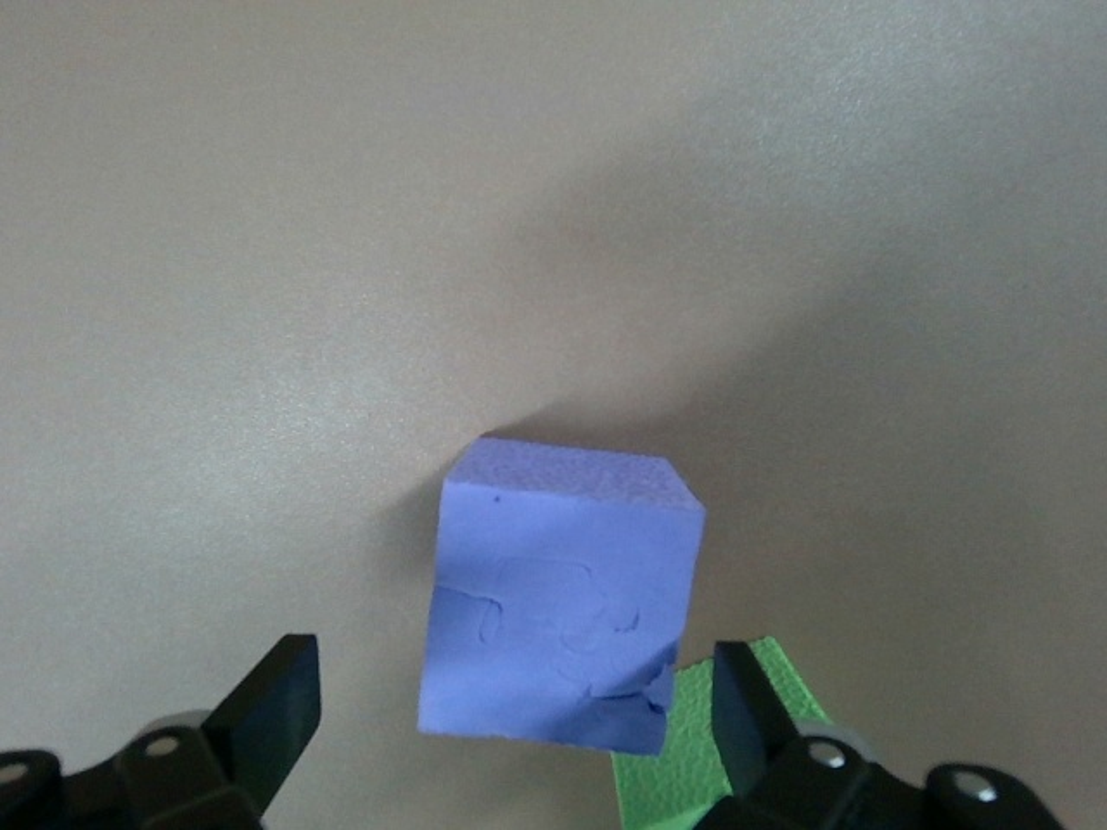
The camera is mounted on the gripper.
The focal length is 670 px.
**Does a 7 cm opening suffice to grasp the purple block at (566, 545) across its width? True or false?**
true

